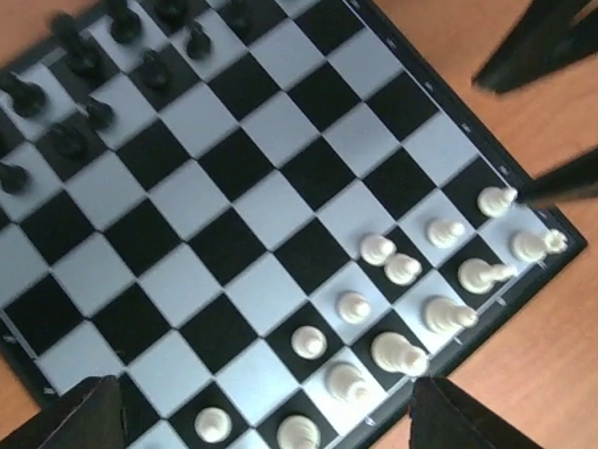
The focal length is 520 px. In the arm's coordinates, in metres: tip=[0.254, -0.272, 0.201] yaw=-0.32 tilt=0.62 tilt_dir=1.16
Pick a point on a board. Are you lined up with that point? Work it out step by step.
Board: pixel (184, 225)
Where the gripper would land if it went straight down: (246, 349)
Offset right in the image ≈ -0.034 m
Offset up in the image ≈ 0.064 m
Image right, in the arm's axes = (cos(yaw), sin(yaw)) = (cos(-0.32), sin(-0.32)) = (0.949, -0.315)
Image up, in the arm's axes = (-sin(yaw), cos(yaw)) = (0.315, 0.949)
Move = offset right × image right + offset up × image up = -0.034 × (0.949, -0.315) + 0.064 × (0.315, 0.949) = (-0.012, 0.071) m
Target = tip + move = (0.254, -0.272) + (-0.012, 0.071) = (0.242, -0.201) m
Distance to move = √((-0.012)² + 0.071²) = 0.072 m
Lined up (within 0.02 m)? 0.072 ≥ 0.02, so no
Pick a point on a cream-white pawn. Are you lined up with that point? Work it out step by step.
Cream-white pawn: pixel (395, 354)
Where the gripper would land if it went straight down: (246, 349)
Offset right in the image ≈ 0.071 m
Offset up in the image ≈ -0.002 m
Image right, in the arm's axes = (cos(yaw), sin(yaw)) = (cos(-0.32), sin(-0.32)) = (0.949, -0.315)
Image up, in the arm's axes = (-sin(yaw), cos(yaw)) = (0.315, 0.949)
Move = offset right × image right + offset up × image up = 0.071 × (0.949, -0.315) + (-0.002) × (0.315, 0.949) = (0.067, -0.024) m
Target = tip + move = (0.254, -0.272) + (0.067, -0.024) = (0.321, -0.296) m
Distance to move = √(0.067² + (-0.024)²) = 0.071 m
Lined up (within 0.02 m)? 0.071 ≥ 0.02, so no
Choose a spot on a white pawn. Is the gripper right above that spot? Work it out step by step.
White pawn: pixel (378, 248)
Where the gripper would land if it went straight down: (246, 349)
Offset right in the image ≈ 0.067 m
Offset up in the image ≈ 0.051 m
Image right, in the arm's axes = (cos(yaw), sin(yaw)) = (cos(-0.32), sin(-0.32)) = (0.949, -0.315)
Image up, in the arm's axes = (-sin(yaw), cos(yaw)) = (0.315, 0.949)
Move = offset right × image right + offset up × image up = 0.067 × (0.949, -0.315) + 0.051 × (0.315, 0.949) = (0.080, 0.027) m
Target = tip + move = (0.254, -0.272) + (0.080, 0.027) = (0.334, -0.245) m
Distance to move = √(0.080² + 0.027²) = 0.084 m
Lined up (within 0.02 m)? 0.084 ≥ 0.02, so no
